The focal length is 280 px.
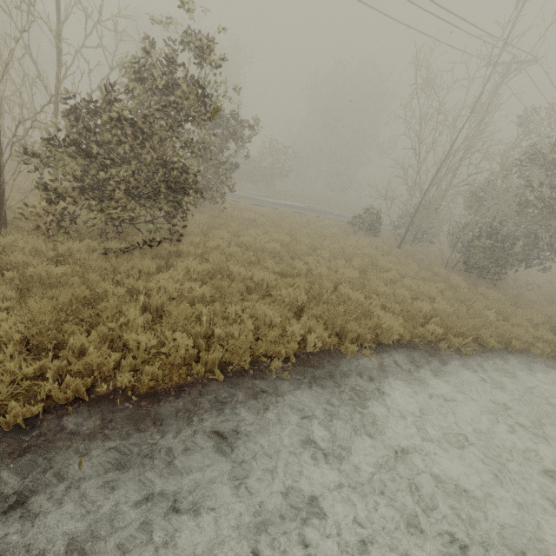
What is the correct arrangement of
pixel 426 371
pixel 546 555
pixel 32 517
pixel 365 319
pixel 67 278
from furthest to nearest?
pixel 365 319 > pixel 426 371 > pixel 67 278 > pixel 546 555 > pixel 32 517

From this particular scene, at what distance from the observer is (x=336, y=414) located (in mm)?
4535

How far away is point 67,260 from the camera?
20.6 feet

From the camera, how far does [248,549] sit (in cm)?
277

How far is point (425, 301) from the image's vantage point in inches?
359

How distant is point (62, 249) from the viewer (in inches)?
239

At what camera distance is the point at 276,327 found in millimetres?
6039

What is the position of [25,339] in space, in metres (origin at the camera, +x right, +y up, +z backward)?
(-3.83, -0.93, -4.22)

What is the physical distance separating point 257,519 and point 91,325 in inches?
156

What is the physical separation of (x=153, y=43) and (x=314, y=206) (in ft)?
68.6

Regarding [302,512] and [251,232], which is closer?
[302,512]

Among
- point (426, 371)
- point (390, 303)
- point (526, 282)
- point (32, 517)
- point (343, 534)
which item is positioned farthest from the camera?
point (526, 282)

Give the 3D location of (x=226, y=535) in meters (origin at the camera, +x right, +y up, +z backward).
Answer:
(-0.52, -2.61, -2.82)

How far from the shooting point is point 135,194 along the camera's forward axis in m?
7.16

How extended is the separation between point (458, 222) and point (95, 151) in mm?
16526

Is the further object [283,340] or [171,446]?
[283,340]

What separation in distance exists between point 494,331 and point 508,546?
6689mm

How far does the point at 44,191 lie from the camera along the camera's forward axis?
564 cm

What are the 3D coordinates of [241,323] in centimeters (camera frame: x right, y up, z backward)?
(-76, -94, -571)

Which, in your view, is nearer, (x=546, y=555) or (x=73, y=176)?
(x=546, y=555)

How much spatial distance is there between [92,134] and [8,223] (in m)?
3.81
